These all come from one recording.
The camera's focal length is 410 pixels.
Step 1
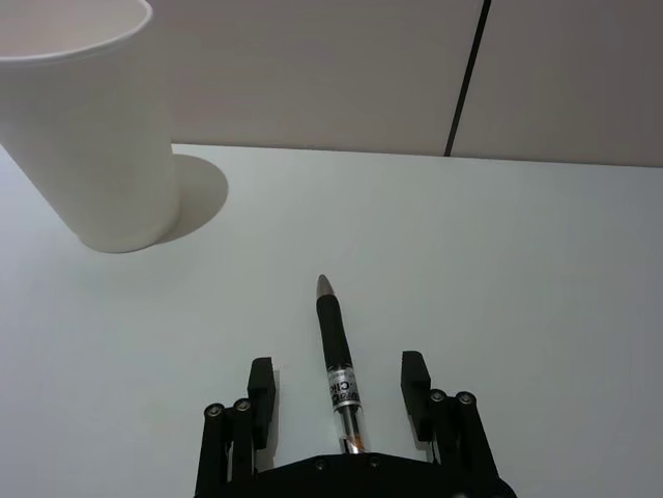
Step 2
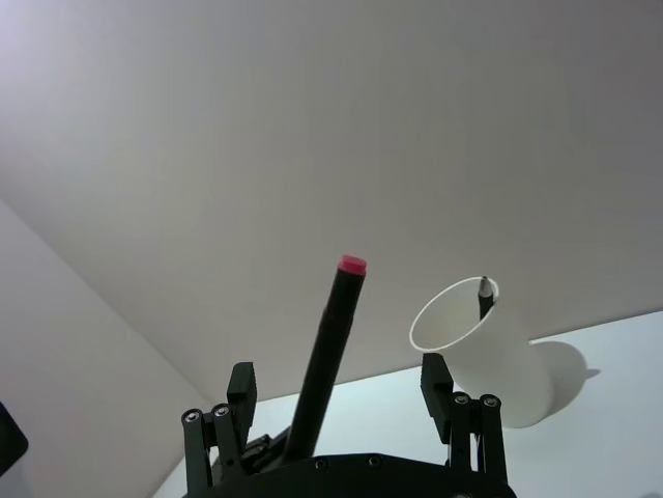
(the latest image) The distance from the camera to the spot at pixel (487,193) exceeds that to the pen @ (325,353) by 0.21 m.
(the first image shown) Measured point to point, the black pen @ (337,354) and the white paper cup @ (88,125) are 0.15 m apart.
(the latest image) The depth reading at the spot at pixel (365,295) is 0.51 m.
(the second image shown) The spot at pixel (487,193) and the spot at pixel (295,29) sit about 0.22 m from each other.
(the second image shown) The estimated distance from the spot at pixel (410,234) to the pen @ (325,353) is 0.29 m.
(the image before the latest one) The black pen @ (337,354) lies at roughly 0.19 m from the camera.
